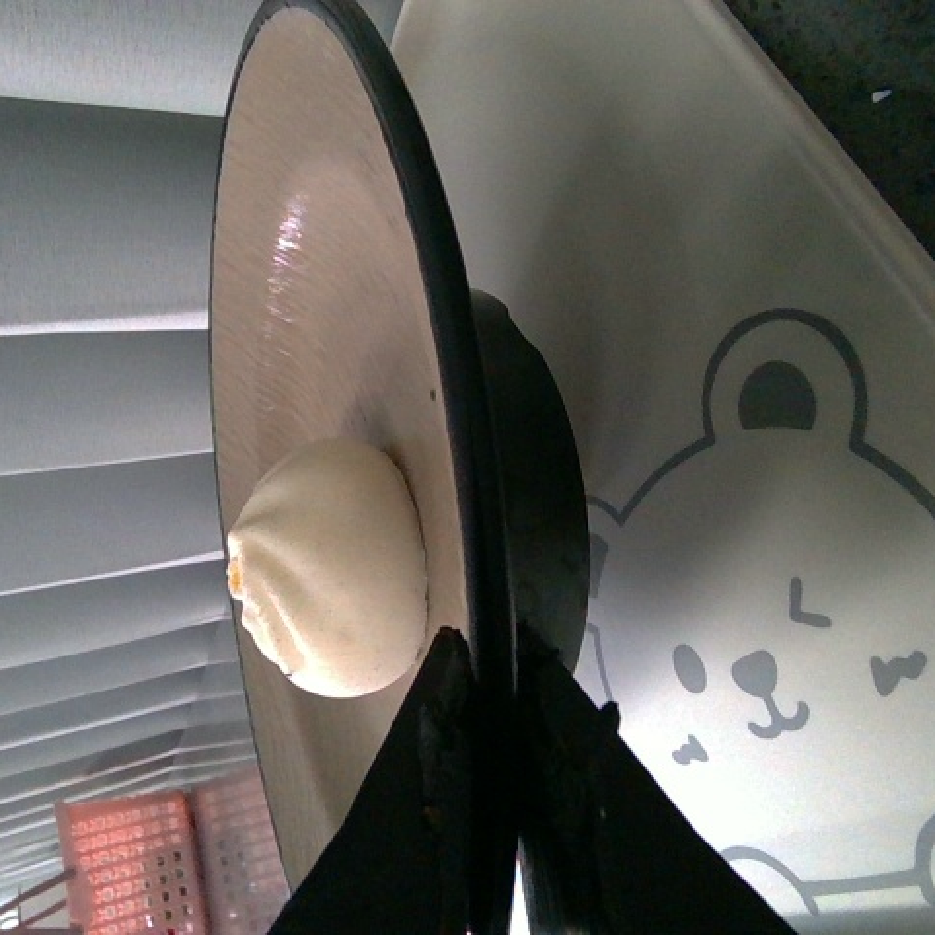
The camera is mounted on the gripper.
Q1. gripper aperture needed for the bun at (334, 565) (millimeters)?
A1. ~42 millimeters

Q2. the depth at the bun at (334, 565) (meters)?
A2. ~0.156 meters

